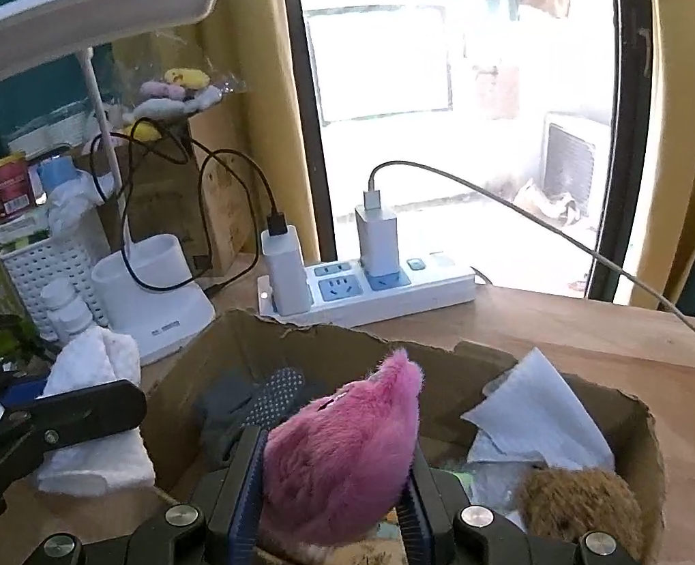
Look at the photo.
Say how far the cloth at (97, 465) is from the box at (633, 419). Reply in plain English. About 240 millimetres, straight-line.
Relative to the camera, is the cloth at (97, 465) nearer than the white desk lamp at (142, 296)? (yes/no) Yes.
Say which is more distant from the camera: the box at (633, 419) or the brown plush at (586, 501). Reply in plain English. The box is further.
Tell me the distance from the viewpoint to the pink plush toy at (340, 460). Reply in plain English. Its depth is about 80 millimetres.
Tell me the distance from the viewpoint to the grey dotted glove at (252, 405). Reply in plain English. Looks like 235 millimetres.
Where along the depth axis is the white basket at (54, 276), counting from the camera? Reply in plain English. Looks like 340 millimetres.
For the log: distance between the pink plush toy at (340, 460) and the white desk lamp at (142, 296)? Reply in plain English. Roughly 330 millimetres.
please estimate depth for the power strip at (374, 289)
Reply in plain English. Approximately 350 millimetres.
